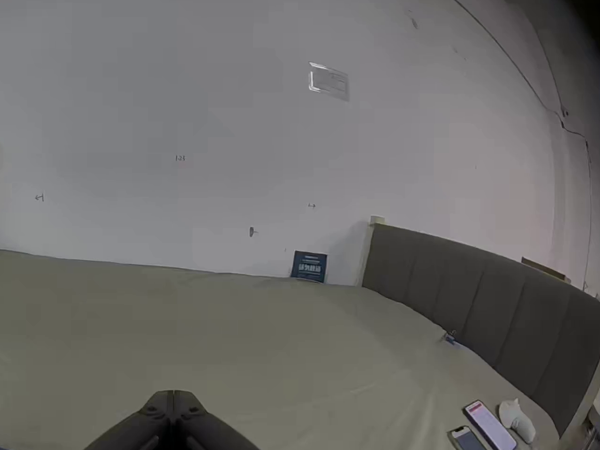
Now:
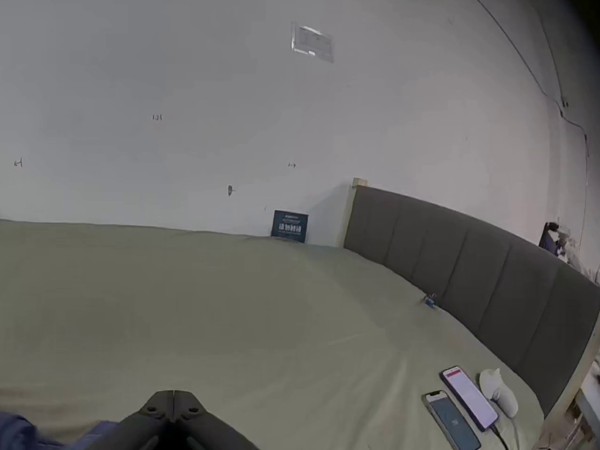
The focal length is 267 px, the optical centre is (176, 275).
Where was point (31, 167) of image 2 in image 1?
[52, 201]
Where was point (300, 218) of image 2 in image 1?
[319, 258]
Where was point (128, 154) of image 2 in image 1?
[150, 193]
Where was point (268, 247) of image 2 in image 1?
[288, 287]
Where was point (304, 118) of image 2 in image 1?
[322, 158]
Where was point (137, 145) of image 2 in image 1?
[159, 184]
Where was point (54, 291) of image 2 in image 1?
[84, 336]
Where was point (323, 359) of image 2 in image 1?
[355, 404]
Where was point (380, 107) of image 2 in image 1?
[393, 143]
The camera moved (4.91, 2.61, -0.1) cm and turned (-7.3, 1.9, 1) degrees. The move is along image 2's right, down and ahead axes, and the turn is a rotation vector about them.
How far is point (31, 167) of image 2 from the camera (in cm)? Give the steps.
In image 1: (52, 201)
Lens distortion: too large to triangulate
Depth by eye: about 103.5 cm
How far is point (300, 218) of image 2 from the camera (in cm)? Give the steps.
In image 1: (319, 258)
Lens distortion: too large to triangulate
Depth by eye: about 114.4 cm
